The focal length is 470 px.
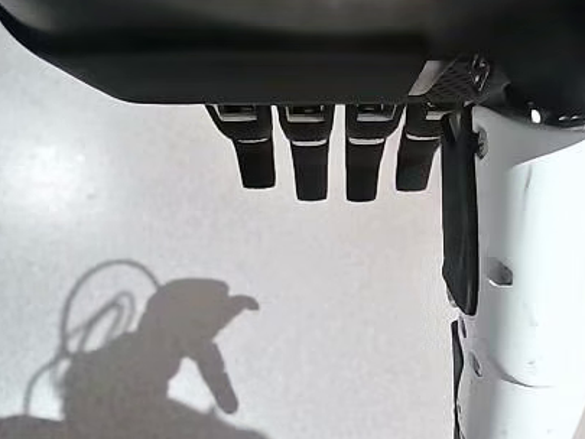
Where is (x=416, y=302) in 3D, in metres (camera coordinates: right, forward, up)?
(0.172, 0.637, -0.116)

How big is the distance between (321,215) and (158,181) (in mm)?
210

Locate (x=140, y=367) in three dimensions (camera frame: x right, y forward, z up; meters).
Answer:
(-0.160, 0.518, -0.158)

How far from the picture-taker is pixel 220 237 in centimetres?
59.0

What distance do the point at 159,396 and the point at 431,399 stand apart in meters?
0.34

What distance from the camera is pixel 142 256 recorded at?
557 millimetres

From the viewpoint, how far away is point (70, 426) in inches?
19.10

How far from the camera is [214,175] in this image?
615 mm

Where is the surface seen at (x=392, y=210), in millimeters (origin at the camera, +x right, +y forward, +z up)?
(146, 676, 13)

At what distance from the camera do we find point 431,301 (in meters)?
0.64

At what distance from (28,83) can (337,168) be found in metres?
0.39

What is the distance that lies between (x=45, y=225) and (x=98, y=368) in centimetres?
16.5

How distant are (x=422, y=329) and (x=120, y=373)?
1.225 feet

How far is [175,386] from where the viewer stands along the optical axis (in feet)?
1.71

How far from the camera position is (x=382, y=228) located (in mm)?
660

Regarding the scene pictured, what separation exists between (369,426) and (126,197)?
399mm

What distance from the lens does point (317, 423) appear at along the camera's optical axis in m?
0.55

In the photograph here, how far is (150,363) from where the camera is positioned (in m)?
0.52
